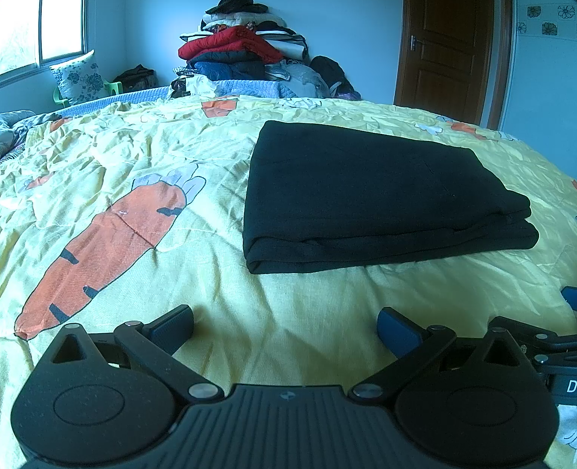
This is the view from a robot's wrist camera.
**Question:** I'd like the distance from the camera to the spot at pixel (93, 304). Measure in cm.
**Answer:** Estimated at 14.4 centimeters.

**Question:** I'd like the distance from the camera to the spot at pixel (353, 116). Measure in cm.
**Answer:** Estimated at 51.6 centimeters.

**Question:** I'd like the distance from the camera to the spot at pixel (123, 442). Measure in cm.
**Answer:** Estimated at 3.7 centimeters.

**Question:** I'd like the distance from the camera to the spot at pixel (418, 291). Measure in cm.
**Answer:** Estimated at 16.2 centimeters.

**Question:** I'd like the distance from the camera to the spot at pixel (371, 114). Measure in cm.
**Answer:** Estimated at 54.1 centimeters.

